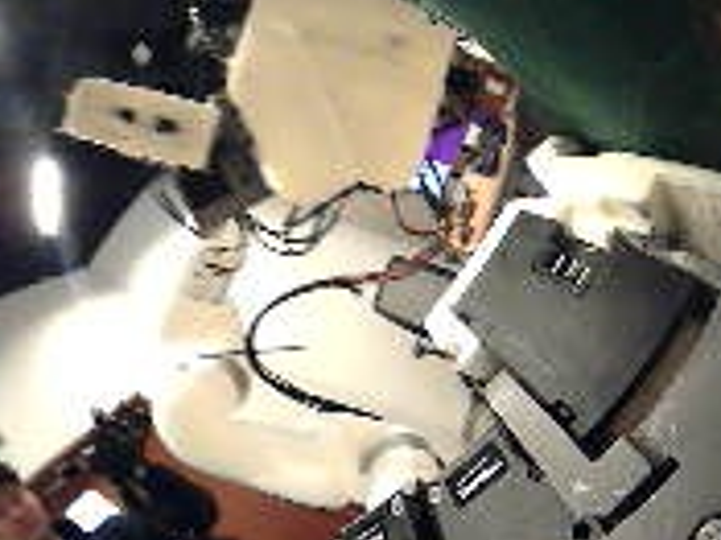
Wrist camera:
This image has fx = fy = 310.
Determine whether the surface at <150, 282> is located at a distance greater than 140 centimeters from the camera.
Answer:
Yes
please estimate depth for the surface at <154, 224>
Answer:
The distance between the lens and the surface at <154, 224> is 242 centimeters.
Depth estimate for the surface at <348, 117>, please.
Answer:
The range from the camera to the surface at <348, 117> is 14 centimeters.
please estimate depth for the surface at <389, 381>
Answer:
Looking through the camera, the surface at <389, 381> is about 225 centimeters away.
